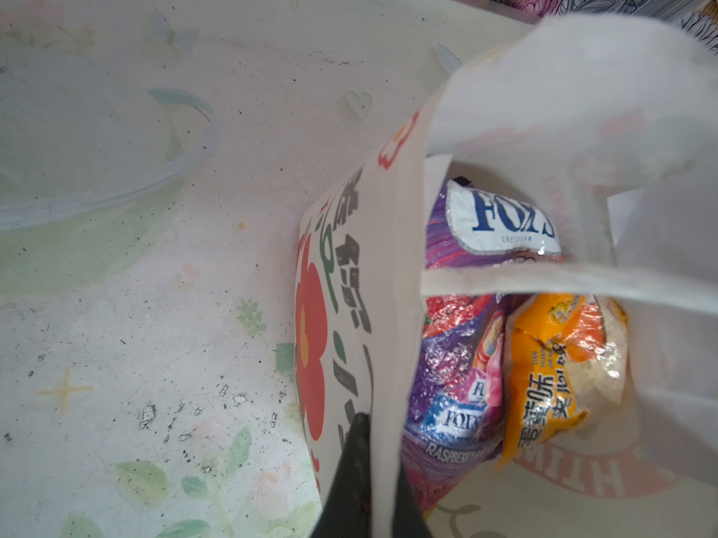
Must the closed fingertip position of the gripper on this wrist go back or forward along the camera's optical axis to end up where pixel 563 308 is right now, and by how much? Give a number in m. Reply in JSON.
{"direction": "forward", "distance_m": 0.037}

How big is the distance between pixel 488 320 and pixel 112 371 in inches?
11.52

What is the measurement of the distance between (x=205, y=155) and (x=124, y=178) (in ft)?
0.225

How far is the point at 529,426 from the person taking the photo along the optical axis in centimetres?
12.8

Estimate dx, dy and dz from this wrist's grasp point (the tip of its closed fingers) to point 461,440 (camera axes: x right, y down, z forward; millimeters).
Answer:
(38, 17, 27)

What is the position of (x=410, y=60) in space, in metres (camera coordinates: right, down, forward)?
(0.070, -0.261, 0.393)

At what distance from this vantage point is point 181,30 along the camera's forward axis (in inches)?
11.93

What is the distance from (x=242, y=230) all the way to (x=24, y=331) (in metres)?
0.172

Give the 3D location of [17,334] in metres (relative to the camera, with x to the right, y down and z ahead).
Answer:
(-0.258, 0.046, 0.242)

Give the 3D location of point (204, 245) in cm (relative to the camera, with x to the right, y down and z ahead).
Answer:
(-14.3, -2.1, 28.9)

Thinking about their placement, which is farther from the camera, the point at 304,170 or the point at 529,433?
the point at 304,170

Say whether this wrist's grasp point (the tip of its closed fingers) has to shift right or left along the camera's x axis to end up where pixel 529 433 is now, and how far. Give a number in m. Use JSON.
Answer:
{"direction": "right", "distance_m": 0.070}

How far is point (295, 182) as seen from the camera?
1.062 ft

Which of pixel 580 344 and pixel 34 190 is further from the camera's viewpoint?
pixel 34 190

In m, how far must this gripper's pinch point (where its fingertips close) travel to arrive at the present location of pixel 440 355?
0.039

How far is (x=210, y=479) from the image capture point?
10.72 inches

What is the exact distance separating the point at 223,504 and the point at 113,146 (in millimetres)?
308

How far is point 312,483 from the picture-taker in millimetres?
297

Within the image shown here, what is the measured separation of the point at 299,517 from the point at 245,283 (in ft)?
0.688

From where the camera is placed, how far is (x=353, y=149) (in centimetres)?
35.0

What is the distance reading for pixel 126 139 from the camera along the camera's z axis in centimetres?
27.8

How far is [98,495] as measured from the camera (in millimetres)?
248

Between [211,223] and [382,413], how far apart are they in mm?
270

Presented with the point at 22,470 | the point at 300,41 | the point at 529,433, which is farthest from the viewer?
the point at 300,41

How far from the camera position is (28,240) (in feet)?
0.818

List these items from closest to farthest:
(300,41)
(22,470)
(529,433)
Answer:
1. (529,433)
2. (22,470)
3. (300,41)
